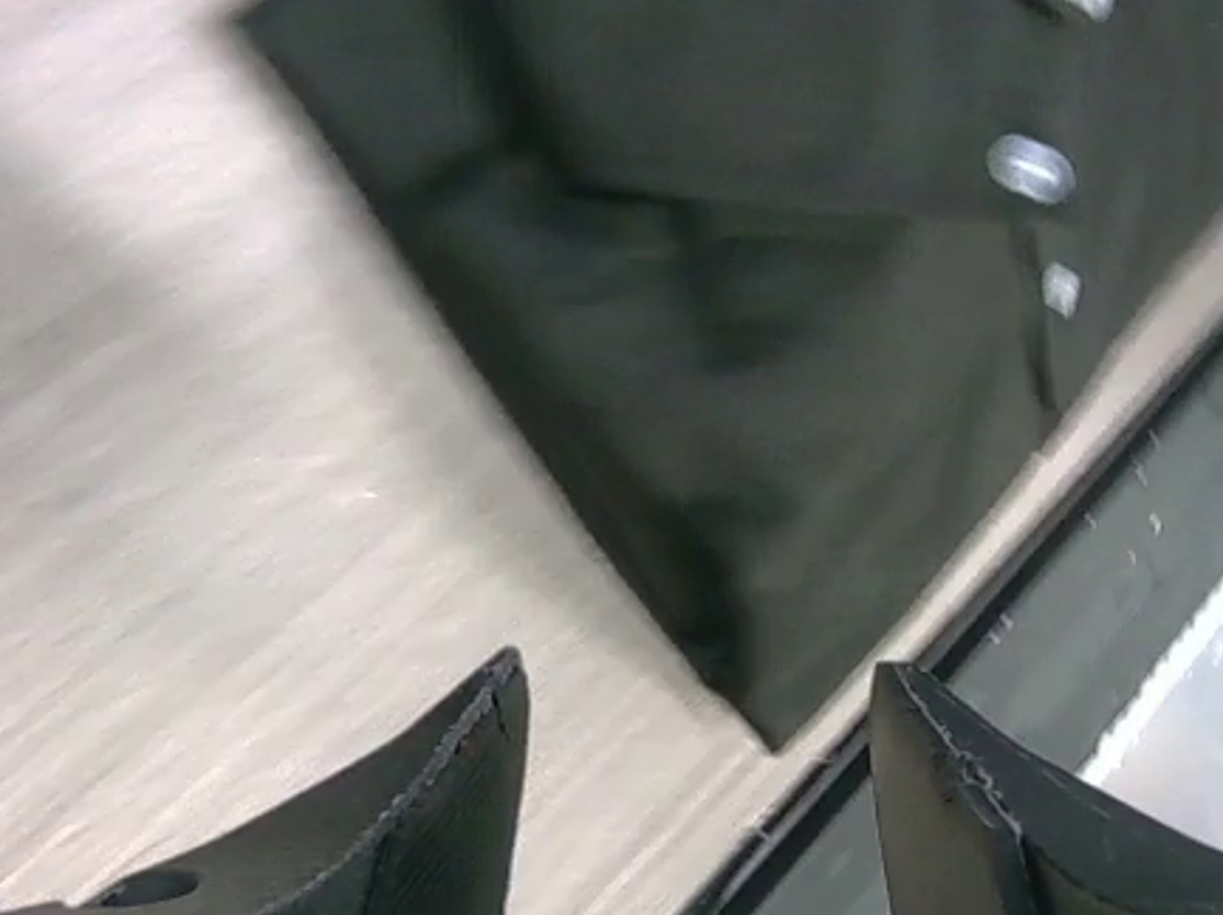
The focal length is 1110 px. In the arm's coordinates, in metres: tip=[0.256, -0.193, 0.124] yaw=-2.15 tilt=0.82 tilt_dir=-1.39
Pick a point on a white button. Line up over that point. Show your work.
White button: at (1026, 165)
Going straight down, the gripper lands at: (380, 478)
Gap right in the image ≈ 0.110 m
Gap up in the image ≈ 0.064 m
Image right, in the arm's axes = (cos(yaw), sin(yaw)) = (cos(-2.15), sin(-2.15)) = (-0.547, -0.837)
Image up, in the arm's axes = (-sin(yaw), cos(yaw)) = (0.837, -0.547)
Move = gap right * image right + gap up * image up = 0.110 * (-0.547, -0.837) + 0.064 * (0.837, -0.547) = (-0.007, -0.127) m
Goal = tip + move = (0.256, -0.193) + (-0.007, -0.127) = (0.249, -0.320) m
Distance to move = sqrt((-0.007)^2 + (-0.127)^2) = 0.127 m
Lined up before the move (within 0.02 m)? 0.127 >= 0.02, so no
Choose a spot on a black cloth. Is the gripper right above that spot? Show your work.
Black cloth: at (667, 134)
Going straight down, the gripper lands at: (380, 478)
Gap right in the image ≈ 0.042 m
Gap up in the image ≈ 0.068 m
Image right, in the arm's axes = (cos(yaw), sin(yaw)) = (cos(-2.15), sin(-2.15)) = (-0.547, -0.837)
Image up, in the arm's axes = (-sin(yaw), cos(yaw)) = (0.837, -0.547)
Move = gap right * image right + gap up * image up = 0.042 * (-0.547, -0.837) + 0.068 * (0.837, -0.547) = (0.034, -0.072) m
Goal = tip + move = (0.256, -0.193) + (0.034, -0.072) = (0.290, -0.265) m
Distance to move = sqrt(0.034^2 + (-0.072)^2) = 0.080 m
Lined up (within 0.02 m)? 0.080 >= 0.02, so no
